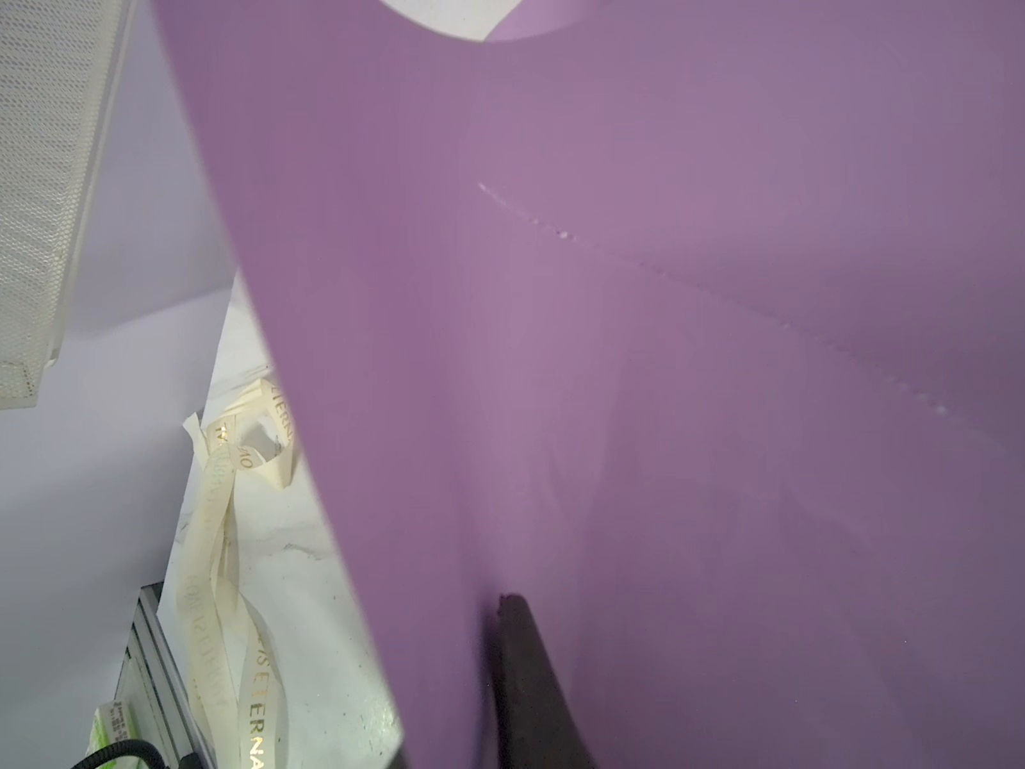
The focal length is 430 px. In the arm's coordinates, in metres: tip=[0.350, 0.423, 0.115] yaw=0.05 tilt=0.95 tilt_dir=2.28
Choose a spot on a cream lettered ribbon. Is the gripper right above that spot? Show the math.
Cream lettered ribbon: at (237, 714)
Where the gripper would land: (636, 559)
Offset right in the image: about -0.279 m
Offset up in the image: about -0.118 m
Image right, in the arm's axes = (cos(yaw), sin(yaw)) = (cos(0.05), sin(0.05)) = (0.999, 0.050)
Image up, in the arm's axes = (-sin(yaw), cos(yaw)) = (-0.050, 0.999)
Move = offset right * image right + offset up * image up = -0.279 * (0.999, 0.050) + (-0.118) * (-0.050, 0.999) = (-0.273, -0.132) m
Target = tip + move = (0.350, 0.423) + (-0.273, -0.132) = (0.077, 0.291) m
Distance to move = sqrt((-0.273)^2 + (-0.132)^2) = 0.303 m
Lined up (within 0.02 m)? 0.303 >= 0.02, so no
